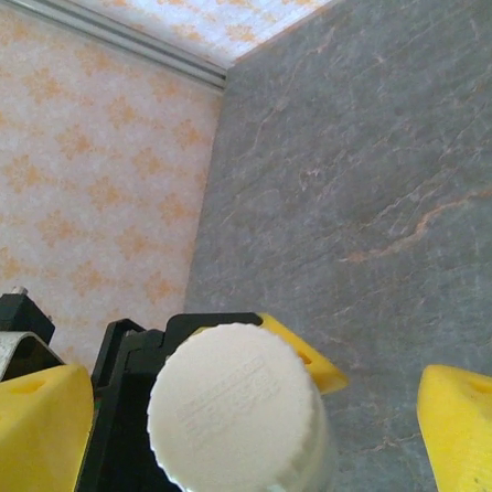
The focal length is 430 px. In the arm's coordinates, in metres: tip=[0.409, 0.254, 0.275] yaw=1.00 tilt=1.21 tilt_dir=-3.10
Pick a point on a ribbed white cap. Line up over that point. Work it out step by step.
Ribbed white cap: at (235, 409)
Going straight down, the gripper lands at: (295, 387)
Offset right in the image ≈ -0.009 m
Offset up in the image ≈ -0.005 m
Image right, in the arm's axes = (cos(yaw), sin(yaw)) = (cos(1.00), sin(1.00)) = (0.540, 0.841)
Image up, in the arm's axes = (-sin(yaw), cos(yaw)) = (-0.841, 0.540)
Move = offset right × image right + offset up × image up = -0.009 × (0.540, 0.841) + (-0.005) × (-0.841, 0.540) = (-0.001, -0.010) m
Target = tip + move = (0.409, 0.254) + (-0.001, -0.010) = (0.408, 0.244) m
Distance to move = √((-0.001)² + (-0.010)²) = 0.010 m
Already lined up (within 0.02 m)? 0.010 < 0.02, so yes
